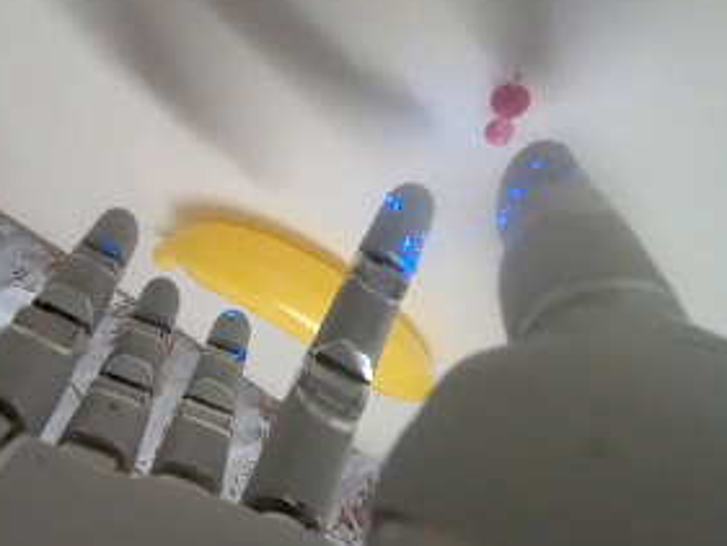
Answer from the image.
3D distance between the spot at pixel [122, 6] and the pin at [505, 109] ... 11.5 centimetres
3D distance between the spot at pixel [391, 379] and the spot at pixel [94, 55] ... 19.8 centimetres
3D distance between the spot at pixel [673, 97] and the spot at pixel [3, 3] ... 20.3 centimetres
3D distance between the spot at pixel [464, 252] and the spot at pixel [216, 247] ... 10.7 centimetres
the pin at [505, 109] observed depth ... 16.0 centimetres
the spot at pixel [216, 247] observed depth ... 26.1 centimetres
